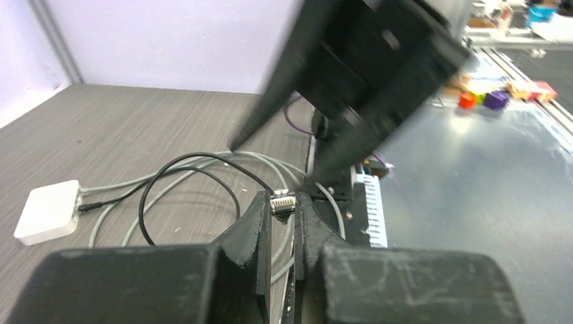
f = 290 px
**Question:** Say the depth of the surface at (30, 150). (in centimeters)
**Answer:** ~59.5 cm

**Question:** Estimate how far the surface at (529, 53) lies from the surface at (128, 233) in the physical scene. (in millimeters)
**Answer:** ~1301 mm

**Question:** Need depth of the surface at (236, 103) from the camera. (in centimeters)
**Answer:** ~73.8 cm

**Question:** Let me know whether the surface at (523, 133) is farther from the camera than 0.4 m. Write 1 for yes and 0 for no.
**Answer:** 1

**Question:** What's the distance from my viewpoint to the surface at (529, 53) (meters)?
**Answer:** ~0.991 m

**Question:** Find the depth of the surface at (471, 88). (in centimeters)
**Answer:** ~73.3 cm

